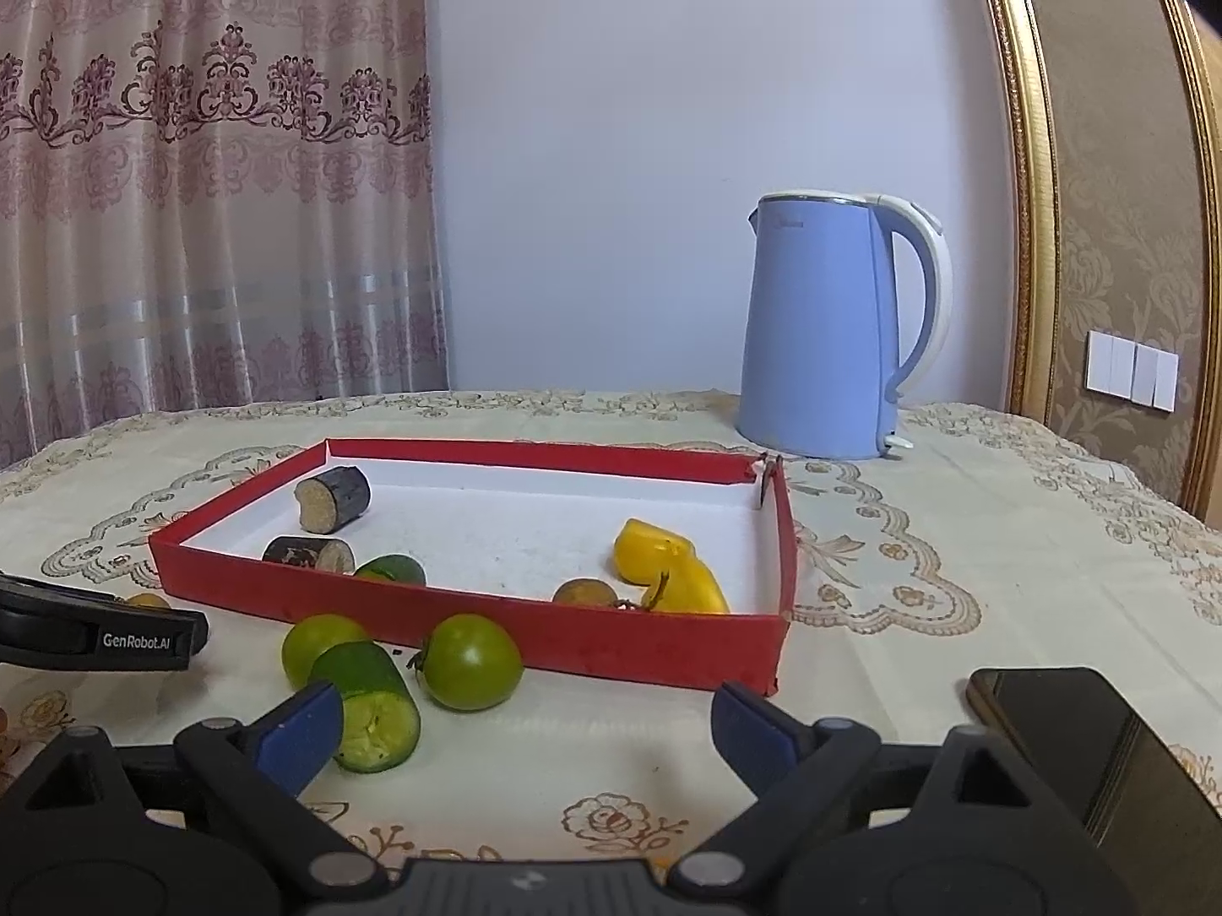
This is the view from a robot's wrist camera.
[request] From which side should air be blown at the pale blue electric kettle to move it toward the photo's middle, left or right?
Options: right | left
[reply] right
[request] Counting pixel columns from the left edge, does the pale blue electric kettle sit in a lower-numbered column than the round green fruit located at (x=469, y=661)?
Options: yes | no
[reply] no
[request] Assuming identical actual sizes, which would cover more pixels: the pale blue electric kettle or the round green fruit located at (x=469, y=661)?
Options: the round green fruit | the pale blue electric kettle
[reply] the round green fruit
